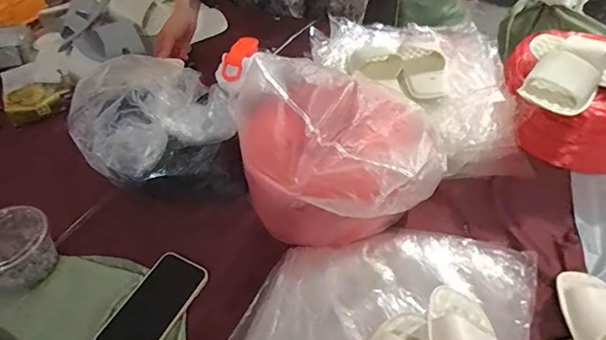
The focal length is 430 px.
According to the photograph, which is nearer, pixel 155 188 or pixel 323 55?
pixel 155 188

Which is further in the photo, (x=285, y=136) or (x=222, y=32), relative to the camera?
(x=222, y=32)

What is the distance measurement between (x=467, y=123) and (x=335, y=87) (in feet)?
0.837

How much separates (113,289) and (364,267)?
0.351 m

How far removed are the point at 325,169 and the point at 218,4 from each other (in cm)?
78.1

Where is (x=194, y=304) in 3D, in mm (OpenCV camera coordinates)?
(-151, 187, 602)

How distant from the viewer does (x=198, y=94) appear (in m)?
0.805

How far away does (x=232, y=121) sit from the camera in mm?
684

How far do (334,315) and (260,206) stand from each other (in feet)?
0.596

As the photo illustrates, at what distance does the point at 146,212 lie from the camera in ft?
2.310

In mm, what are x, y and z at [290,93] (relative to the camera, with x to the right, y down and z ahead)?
(-19, -115, 645)

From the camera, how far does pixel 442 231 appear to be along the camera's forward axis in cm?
67.7

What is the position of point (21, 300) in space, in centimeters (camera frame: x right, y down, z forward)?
(-39.7, 18.4, 60.0)

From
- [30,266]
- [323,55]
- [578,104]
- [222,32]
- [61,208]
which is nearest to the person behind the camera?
[30,266]

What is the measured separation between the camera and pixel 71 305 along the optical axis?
583 millimetres

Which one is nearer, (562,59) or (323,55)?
(562,59)

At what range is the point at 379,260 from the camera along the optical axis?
2.038 feet

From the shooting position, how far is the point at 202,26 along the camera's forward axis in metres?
1.071

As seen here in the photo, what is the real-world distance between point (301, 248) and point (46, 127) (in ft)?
1.959

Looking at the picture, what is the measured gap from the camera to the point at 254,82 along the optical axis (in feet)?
2.140

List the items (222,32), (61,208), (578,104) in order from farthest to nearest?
(222,32)
(61,208)
(578,104)

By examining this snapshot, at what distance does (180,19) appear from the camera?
36.26 inches
